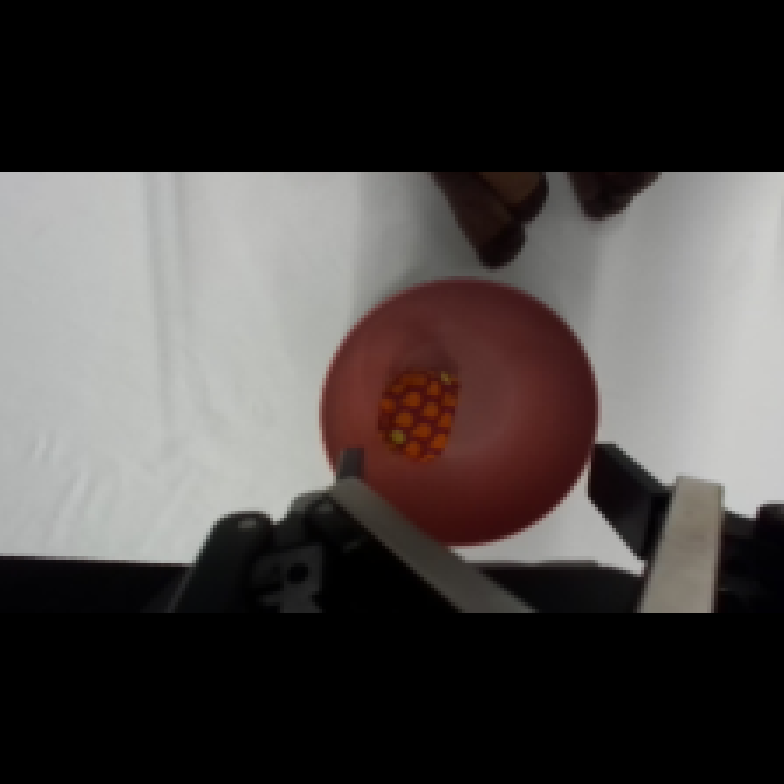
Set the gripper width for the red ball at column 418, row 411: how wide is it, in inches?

Approximately 2.1 inches

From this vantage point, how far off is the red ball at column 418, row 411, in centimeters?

Approximately 29.8 centimeters

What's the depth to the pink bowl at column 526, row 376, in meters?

Approximately 0.302 meters

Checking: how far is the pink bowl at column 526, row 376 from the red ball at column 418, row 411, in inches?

Approximately 3.2 inches

